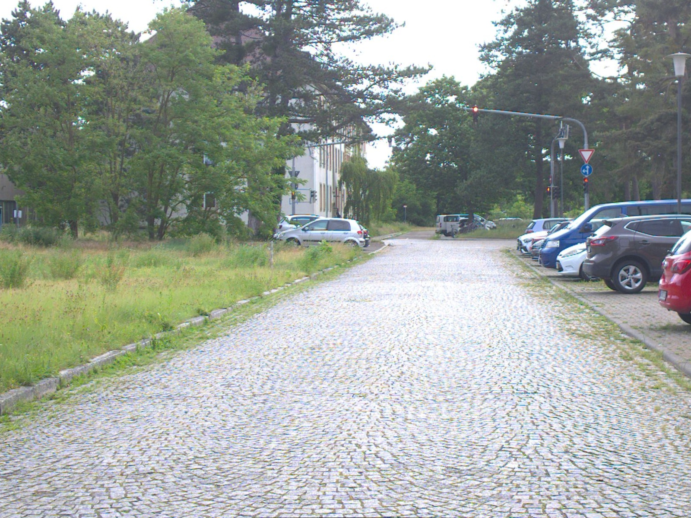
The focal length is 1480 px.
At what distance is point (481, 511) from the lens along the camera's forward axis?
7.73 m

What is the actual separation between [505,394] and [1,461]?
467cm

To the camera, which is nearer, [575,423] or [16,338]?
[575,423]

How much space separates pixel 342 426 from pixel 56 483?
2.52 m

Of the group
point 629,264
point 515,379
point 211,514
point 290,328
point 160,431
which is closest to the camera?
point 211,514

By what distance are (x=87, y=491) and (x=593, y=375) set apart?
6720 millimetres

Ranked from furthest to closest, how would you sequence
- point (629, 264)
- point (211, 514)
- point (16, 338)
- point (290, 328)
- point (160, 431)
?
1. point (629, 264)
2. point (290, 328)
3. point (16, 338)
4. point (160, 431)
5. point (211, 514)

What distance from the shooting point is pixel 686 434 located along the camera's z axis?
10.7 m

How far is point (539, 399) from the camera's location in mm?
12235

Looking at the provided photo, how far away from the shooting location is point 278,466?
8.97 m

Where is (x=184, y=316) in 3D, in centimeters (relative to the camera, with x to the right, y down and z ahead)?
(-224, 79, 2054)

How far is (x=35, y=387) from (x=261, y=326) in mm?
7826

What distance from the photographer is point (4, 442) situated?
10.5m

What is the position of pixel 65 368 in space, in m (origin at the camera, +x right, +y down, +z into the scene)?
(-2.70, 1.05, 14.29)

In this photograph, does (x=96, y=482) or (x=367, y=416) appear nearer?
(x=96, y=482)

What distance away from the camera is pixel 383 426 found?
10.6 m

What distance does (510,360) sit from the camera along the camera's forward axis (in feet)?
49.7

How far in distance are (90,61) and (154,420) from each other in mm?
51016

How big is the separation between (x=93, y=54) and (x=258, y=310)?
38104 millimetres

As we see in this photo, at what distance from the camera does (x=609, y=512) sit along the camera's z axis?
25.1 ft

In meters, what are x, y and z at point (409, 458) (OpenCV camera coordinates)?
(0.40, 1.24, 9.21)

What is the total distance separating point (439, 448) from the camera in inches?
376

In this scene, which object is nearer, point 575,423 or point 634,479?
point 634,479
